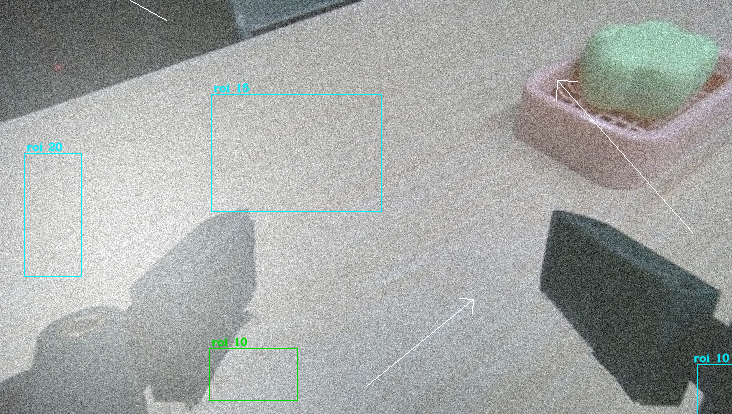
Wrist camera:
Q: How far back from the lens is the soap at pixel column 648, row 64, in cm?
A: 19.7 centimeters
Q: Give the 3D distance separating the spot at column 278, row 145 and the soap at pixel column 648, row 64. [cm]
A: 22.6 centimeters
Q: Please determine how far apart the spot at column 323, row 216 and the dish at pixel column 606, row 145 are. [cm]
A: 15.8 centimeters
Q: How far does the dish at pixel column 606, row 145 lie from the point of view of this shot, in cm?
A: 19.7 centimeters
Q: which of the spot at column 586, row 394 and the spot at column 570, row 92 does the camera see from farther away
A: the spot at column 570, row 92
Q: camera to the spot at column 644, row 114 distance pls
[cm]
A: 20.9 centimeters
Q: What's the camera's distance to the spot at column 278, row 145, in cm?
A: 26.8 centimeters
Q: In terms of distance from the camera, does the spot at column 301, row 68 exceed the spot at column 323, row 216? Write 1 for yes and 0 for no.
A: 1
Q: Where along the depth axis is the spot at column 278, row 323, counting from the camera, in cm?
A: 17.7 centimeters
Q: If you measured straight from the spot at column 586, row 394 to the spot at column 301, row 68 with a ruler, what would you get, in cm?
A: 31.7 centimeters
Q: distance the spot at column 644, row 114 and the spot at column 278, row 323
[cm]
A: 22.7 centimeters
